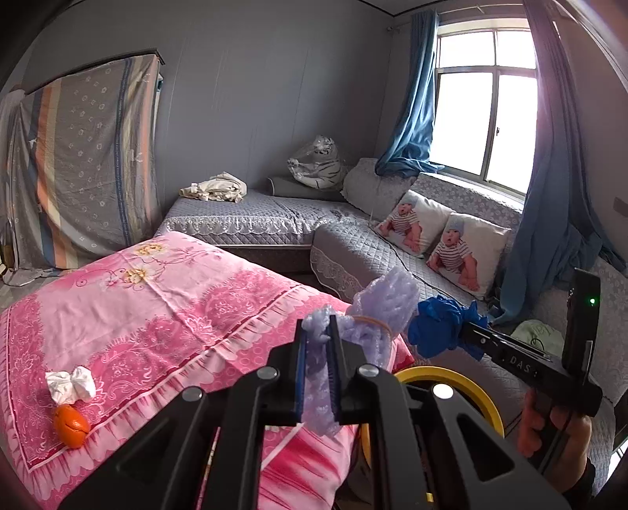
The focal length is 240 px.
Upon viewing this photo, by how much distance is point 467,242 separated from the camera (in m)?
1.033

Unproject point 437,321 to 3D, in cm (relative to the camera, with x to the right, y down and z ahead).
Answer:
(13.4, 6.0, 23.5)

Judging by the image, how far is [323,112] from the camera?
2075mm

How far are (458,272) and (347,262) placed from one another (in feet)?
1.848

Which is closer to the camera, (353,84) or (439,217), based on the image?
(439,217)

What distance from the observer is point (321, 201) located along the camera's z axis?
2.093m

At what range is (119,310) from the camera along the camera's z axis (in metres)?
0.356

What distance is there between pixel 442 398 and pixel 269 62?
100.63 inches

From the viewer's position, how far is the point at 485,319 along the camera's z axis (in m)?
0.216

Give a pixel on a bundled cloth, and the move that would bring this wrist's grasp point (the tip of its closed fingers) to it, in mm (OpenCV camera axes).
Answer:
[216,188], offset (-726, -611, 1483)

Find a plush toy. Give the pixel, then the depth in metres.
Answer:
(314, 165), 2.080 metres

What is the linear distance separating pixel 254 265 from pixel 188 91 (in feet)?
6.670

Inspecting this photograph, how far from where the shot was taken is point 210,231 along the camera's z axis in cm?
127.4

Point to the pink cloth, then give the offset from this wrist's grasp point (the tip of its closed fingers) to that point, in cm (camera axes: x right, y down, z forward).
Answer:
[156,314], offset (-29.6, 5.4, 24.7)

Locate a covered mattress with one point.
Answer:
[86, 165]

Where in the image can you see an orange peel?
[70,425]

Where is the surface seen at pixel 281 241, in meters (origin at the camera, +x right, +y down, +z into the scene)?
(-0.202, -0.151, 1.458)

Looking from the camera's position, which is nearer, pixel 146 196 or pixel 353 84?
pixel 146 196

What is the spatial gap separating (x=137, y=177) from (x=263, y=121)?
1240 mm

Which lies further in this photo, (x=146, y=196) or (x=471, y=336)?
(x=146, y=196)

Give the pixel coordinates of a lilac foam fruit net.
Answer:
(376, 309)

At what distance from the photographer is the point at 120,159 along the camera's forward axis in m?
1.163

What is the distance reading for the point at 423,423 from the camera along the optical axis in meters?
0.065
